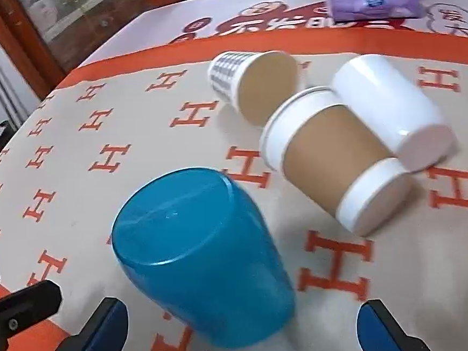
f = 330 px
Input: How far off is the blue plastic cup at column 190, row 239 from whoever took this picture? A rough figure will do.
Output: 126 mm.
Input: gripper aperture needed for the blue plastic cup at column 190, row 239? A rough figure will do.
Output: 61 mm.
